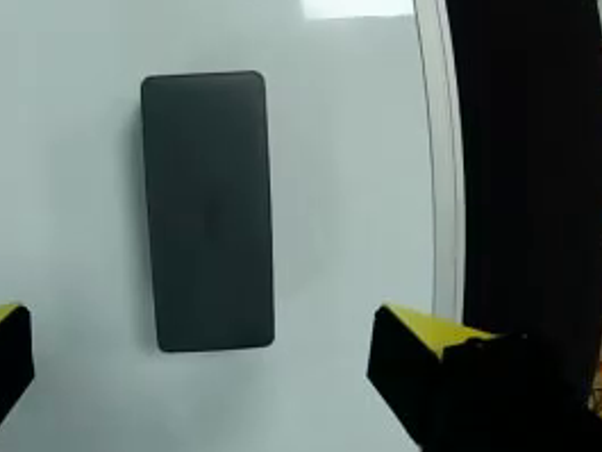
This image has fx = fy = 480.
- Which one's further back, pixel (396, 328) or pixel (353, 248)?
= pixel (353, 248)
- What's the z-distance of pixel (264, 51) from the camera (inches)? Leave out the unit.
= 8.1
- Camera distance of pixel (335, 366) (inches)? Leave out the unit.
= 9.4
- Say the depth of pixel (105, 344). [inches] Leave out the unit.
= 8.5
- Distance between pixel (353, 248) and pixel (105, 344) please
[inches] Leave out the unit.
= 5.0
